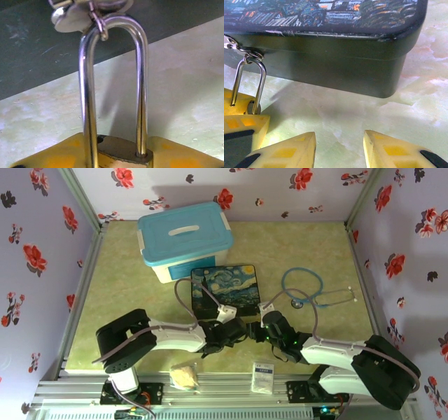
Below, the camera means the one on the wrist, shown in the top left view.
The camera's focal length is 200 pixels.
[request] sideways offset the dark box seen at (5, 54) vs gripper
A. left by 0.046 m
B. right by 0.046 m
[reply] A
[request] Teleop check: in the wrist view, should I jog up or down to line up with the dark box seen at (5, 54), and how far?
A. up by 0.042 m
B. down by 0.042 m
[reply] A
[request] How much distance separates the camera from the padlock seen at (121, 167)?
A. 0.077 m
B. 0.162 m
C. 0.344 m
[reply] A
